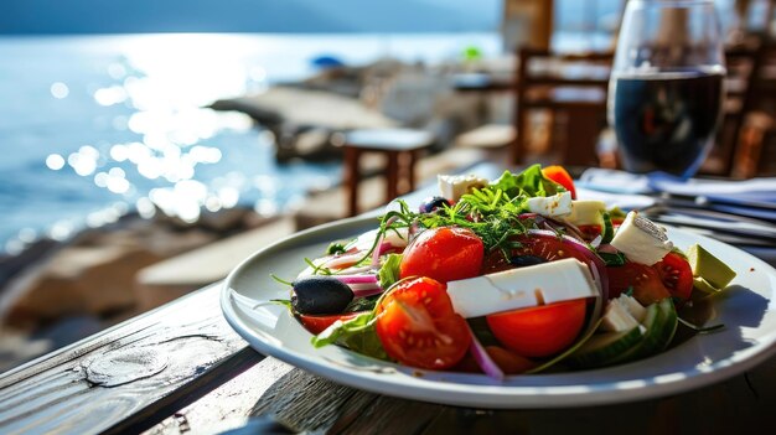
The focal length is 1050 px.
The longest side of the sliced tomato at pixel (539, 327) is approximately 3.6 cm.
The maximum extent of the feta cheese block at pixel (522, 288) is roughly 5.8 cm.
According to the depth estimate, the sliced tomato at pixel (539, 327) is 41.9 cm from the camera.
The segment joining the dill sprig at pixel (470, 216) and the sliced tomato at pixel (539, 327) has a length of 10.2 cm.
